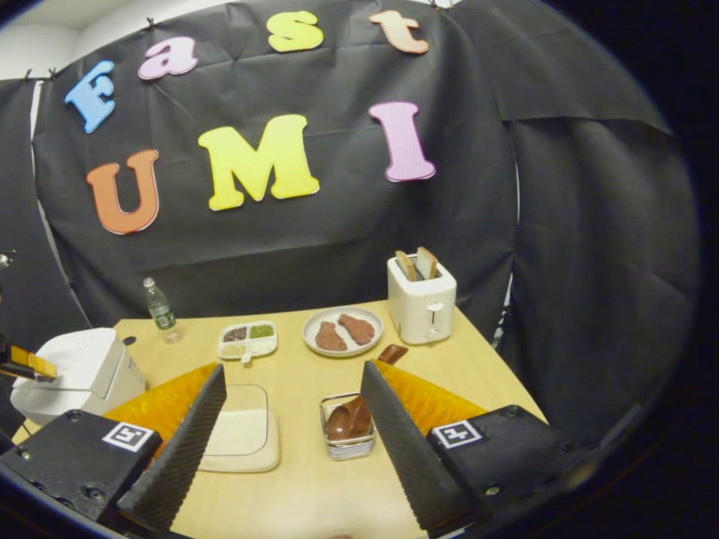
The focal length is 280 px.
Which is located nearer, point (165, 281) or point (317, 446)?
point (317, 446)

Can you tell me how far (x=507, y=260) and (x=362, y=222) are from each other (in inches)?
25.78

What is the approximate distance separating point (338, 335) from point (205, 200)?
0.62 meters

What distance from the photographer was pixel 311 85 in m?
0.71

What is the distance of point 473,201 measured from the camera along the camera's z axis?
92.8 centimetres

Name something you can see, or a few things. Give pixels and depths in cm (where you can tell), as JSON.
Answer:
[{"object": "plate", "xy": [343, 332], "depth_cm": 69.1}, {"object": "wire chopstick holder", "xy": [350, 445]}, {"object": "divided dish", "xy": [248, 339], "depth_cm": 66.5}, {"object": "bottle", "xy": [159, 308], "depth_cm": 59.0}, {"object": "toaster", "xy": [422, 301], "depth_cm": 57.3}]

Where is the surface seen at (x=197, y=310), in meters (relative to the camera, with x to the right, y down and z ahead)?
(-0.558, 0.174, 0.834)

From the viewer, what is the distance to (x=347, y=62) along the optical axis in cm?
69.9

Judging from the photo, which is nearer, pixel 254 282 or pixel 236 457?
pixel 236 457

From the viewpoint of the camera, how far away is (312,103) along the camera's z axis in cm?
73.8

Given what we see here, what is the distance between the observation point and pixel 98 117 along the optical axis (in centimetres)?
47.9

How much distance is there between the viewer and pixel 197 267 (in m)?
0.79

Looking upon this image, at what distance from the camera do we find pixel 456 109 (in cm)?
80.8

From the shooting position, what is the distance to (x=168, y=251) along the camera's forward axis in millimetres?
750

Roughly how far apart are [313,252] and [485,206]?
0.67m

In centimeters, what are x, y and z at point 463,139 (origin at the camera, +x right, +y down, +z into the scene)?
(41.2, -51.1, 84.8)

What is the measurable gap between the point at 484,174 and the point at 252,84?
0.89m
